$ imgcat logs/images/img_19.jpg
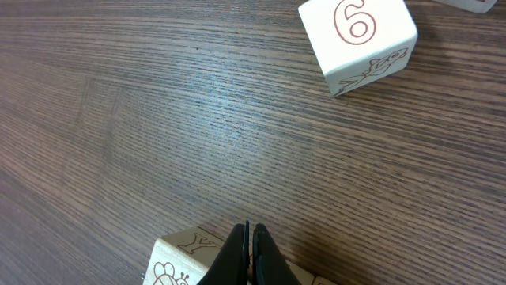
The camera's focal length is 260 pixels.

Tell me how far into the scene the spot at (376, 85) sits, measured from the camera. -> about 0.109 m
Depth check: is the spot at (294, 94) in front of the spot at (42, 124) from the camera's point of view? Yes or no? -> yes
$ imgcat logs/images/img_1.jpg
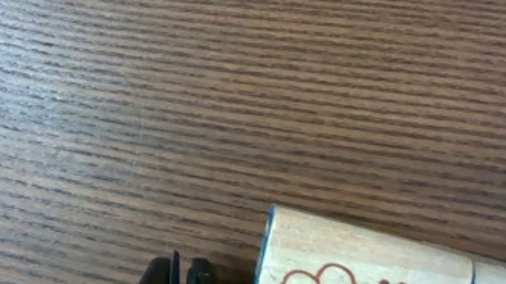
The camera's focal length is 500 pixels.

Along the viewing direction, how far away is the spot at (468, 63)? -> about 0.112 m
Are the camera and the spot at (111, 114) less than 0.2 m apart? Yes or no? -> yes
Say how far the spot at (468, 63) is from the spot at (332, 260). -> about 0.056 m
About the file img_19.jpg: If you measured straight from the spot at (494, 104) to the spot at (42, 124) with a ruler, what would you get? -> about 0.286 m
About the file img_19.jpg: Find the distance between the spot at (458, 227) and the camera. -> about 0.094 m
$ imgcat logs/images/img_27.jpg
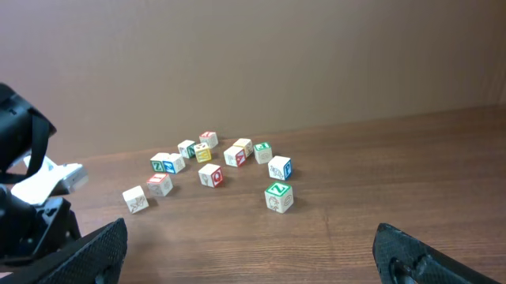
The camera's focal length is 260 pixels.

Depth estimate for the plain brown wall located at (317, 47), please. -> about 0.546 m
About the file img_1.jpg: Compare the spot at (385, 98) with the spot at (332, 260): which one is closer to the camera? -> the spot at (332, 260)
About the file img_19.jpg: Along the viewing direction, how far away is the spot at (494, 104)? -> about 0.093 m
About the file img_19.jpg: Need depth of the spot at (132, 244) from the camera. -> about 0.157 m
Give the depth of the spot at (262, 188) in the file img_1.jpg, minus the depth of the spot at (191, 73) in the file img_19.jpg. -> -0.040 m
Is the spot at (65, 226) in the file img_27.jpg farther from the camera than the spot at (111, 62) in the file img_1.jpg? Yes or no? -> yes
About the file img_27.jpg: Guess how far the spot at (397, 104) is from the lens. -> about 0.591 m
